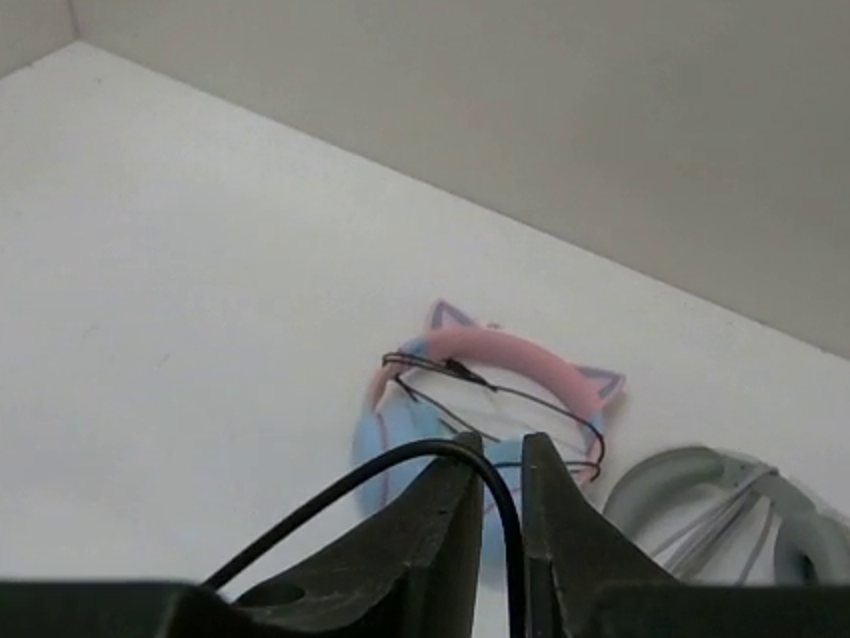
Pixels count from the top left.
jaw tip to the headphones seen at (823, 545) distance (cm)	42
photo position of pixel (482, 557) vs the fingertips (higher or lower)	lower
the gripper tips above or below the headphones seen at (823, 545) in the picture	above
